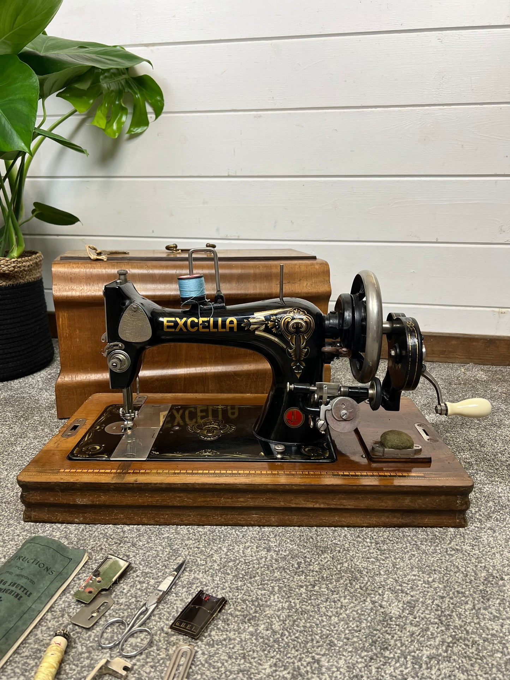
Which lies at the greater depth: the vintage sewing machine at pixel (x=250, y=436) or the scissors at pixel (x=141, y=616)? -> vintage sewing machine
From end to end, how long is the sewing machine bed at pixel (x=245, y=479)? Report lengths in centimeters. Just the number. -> 51.8
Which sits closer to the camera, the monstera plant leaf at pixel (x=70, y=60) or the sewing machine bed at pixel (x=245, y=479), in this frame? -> sewing machine bed
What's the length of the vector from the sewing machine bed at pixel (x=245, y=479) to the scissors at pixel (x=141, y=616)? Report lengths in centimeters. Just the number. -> 18.0
